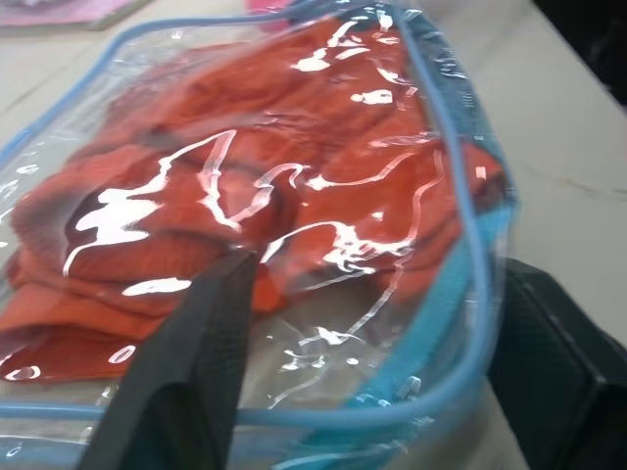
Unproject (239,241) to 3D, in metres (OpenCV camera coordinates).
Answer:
(-0.022, 0.001, 0.116)

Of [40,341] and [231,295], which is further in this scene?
[40,341]

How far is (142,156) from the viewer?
14.9cm

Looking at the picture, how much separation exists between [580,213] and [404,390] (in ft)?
0.34

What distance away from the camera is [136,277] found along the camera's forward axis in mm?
122

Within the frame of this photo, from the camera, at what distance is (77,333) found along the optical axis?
0.12 metres

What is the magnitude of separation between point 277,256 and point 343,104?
68 millimetres

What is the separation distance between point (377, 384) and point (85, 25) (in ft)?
1.67

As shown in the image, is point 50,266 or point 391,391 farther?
point 50,266

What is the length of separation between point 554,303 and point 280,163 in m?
0.09

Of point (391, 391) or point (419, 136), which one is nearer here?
point (391, 391)

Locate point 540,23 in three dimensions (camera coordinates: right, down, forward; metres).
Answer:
(0.153, -0.144, 0.257)

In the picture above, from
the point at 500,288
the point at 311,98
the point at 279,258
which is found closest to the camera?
the point at 500,288

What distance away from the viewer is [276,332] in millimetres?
106

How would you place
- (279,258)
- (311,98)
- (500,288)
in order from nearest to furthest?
(500,288) < (279,258) < (311,98)

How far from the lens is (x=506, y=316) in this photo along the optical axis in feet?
0.25

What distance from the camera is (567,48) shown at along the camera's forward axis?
0.754ft

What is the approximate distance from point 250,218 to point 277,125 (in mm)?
45

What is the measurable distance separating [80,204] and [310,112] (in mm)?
92

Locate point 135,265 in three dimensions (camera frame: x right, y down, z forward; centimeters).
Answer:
(-5.7, 0.9, 12.4)

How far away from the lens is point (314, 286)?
0.11 m

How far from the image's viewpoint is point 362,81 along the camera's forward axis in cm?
15.0

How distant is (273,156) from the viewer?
0.14 metres
